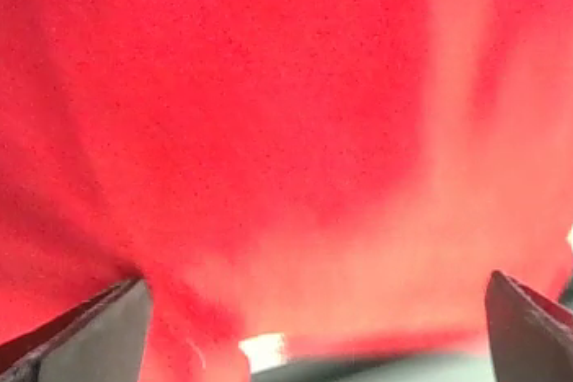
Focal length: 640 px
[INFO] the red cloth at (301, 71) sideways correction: 0.002 m left
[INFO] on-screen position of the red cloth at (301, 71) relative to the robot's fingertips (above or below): above
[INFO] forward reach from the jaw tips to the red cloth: 0.024 m
